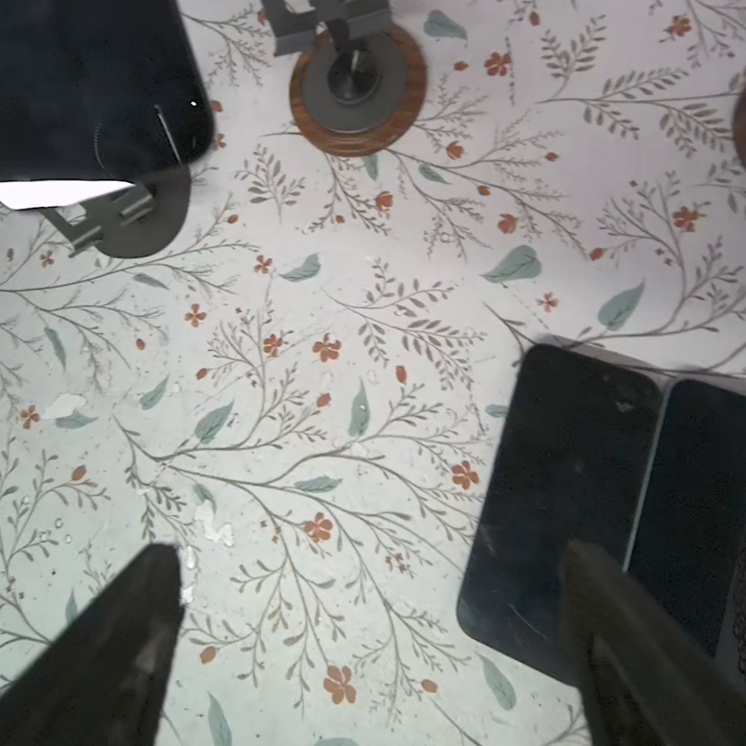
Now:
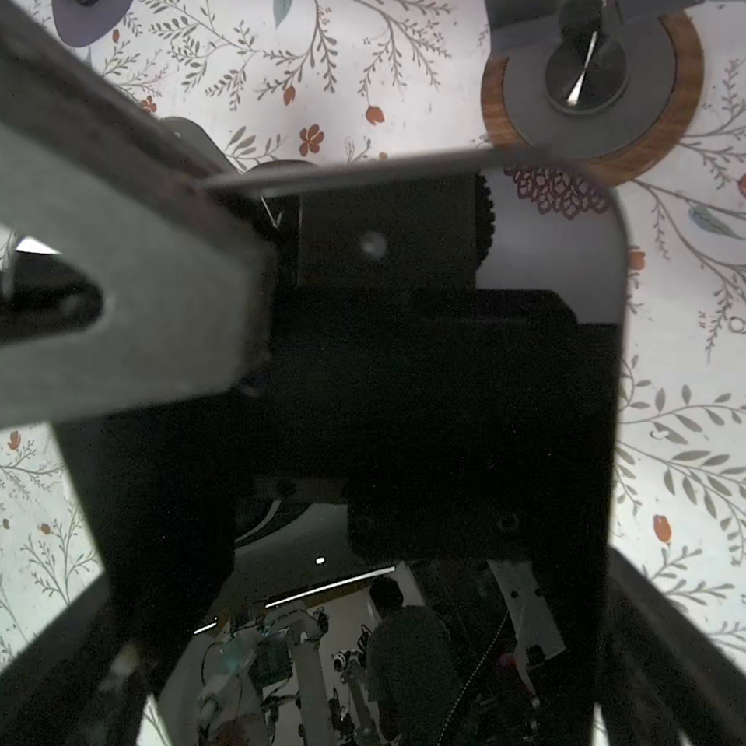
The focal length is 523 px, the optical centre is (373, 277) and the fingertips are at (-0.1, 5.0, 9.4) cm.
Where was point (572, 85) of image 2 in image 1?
[345, 85]
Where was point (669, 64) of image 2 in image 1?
[403, 73]
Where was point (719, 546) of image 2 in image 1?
[434, 379]
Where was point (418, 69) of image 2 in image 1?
[248, 75]
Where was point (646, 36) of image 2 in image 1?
[390, 54]
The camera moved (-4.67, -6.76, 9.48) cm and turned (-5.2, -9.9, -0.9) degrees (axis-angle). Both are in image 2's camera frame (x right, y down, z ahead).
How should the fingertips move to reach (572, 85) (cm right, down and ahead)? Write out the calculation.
Match in image 1: (345, 85)
Lens distortion: small
Without the rotation = (345, 85) rotated by (5.2, 9.9, 0.9) degrees = (440, 28)
Parallax in x = 440 - 572 = -132 px
Pixels from centre = 440 - 373 = 67 px
Depth = (focal length * move right - pixels from centre * move ahead) / parallax = (523 * (-4.67) - 67 * 9.48) / (-132) = (-2442.41 - 635.16) / (-132) = -3077.57 / (-132) = 23.3 cm
Right of the camera: about 8.9 cm
Down from the camera: about -8.0 cm
Offset = (right, down, depth) - fingertips = (8.9, -8.0, 23.3) - (-0.1, 5.0, 9.4) = (9.0, -13.0, 13.9) cm
Between the fingers? no
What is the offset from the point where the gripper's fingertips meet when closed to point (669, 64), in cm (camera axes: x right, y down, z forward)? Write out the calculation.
Match in image 1: (403, 73)
Lens distortion: small
Without the rotation = (403, 73) rotated by (5.2, 9.9, 0.9) degrees = (503, 11)
Parallax in x = 503 - 669 = -166 px
Pixels from centre = 503 - 373 = 130 px
Depth = (focal length * move right - pixels from centre * move ahead) / parallax = (523 * (-4.67) - 130 * 9.48) / (-166) = (-2442.41 - 1232.4) / (-166) = -3674.81 / (-166) = 22.1 cm
Right of the camera: about 12.5 cm
Down from the camera: about -8.4 cm
Offset = (right, down, depth) - fingertips = (12.5, -8.4, 22.1) - (-0.1, 5.0, 9.4) = (12.6, -13.4, 12.7) cm
Between the fingers? no
